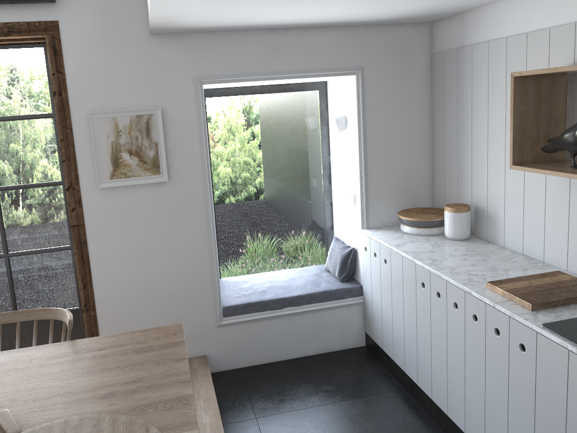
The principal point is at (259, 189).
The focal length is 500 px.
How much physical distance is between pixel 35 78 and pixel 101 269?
1264mm

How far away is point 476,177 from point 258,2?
5.75 ft

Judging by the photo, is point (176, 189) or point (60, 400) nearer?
point (60, 400)

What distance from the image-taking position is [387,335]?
3.28 m

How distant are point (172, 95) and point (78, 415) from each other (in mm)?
2044

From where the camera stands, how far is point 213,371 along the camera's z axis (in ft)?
11.4

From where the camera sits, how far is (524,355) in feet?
6.60

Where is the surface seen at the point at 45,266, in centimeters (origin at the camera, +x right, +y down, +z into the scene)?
(-141, 50, 327)

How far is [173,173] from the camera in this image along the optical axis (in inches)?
127

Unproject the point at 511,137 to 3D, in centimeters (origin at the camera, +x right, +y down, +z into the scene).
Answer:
(119, -25, 235)

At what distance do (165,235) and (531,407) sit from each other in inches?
86.6

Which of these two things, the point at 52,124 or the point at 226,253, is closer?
the point at 52,124

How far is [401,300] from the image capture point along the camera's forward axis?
3037mm

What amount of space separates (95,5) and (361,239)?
2318 millimetres

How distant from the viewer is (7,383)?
180 cm

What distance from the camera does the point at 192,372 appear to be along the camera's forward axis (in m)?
3.23

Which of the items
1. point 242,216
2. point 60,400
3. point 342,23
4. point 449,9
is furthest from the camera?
point 242,216

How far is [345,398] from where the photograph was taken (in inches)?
120

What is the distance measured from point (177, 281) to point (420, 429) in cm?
170

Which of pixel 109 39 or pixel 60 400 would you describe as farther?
pixel 109 39

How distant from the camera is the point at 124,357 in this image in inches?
75.9

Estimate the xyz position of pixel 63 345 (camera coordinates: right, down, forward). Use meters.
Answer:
(-0.81, 0.65, 2.06)

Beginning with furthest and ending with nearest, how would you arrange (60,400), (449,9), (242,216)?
(242,216) → (449,9) → (60,400)
